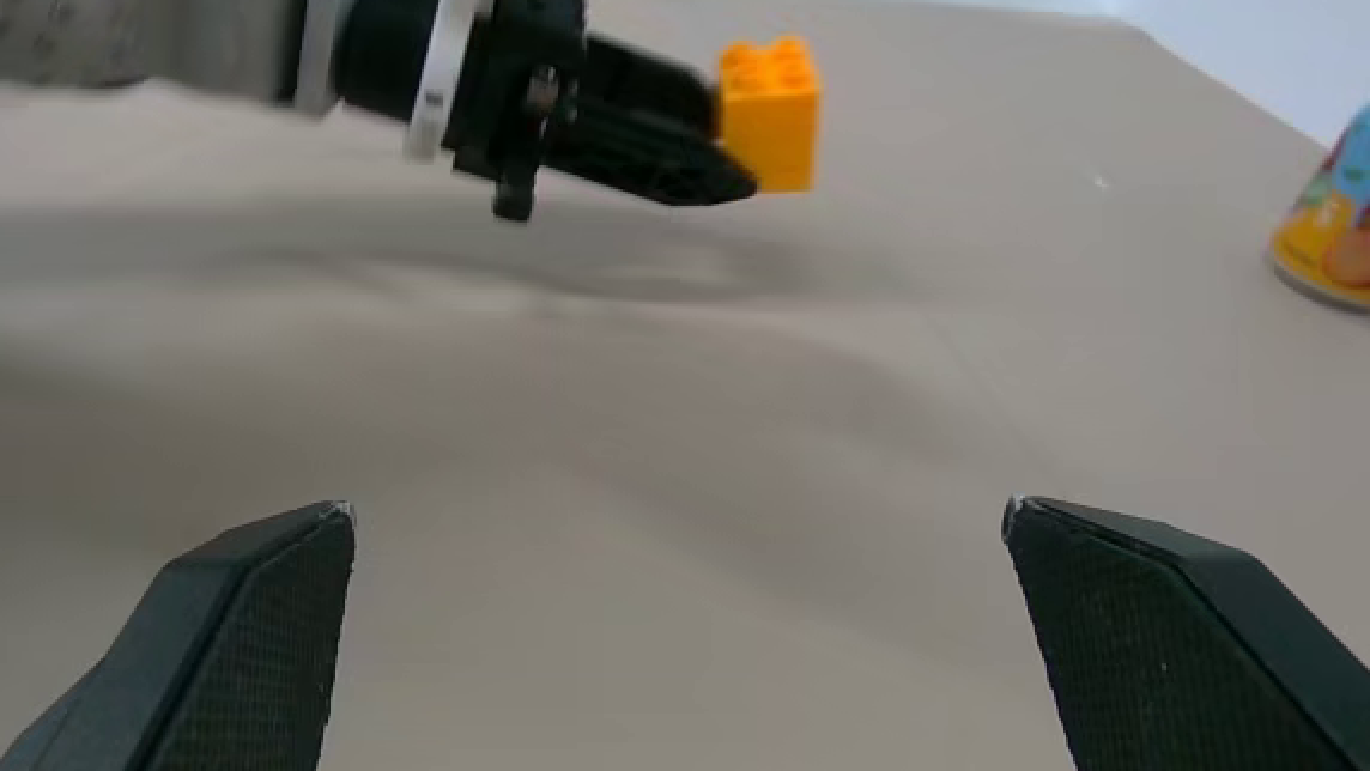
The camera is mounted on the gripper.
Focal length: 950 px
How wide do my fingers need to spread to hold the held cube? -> 3.7 cm.
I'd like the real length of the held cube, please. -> 5.4 cm.
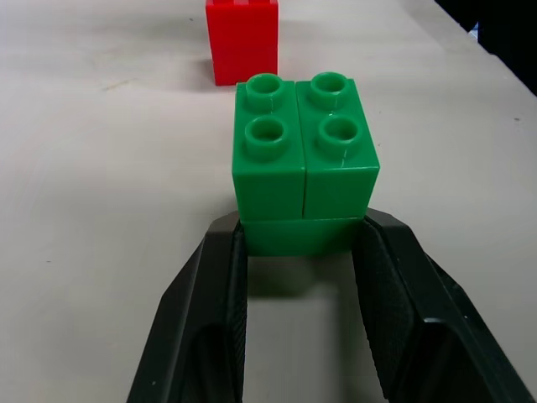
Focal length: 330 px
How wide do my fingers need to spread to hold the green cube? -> 3.3 cm.
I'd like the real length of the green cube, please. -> 4.9 cm.
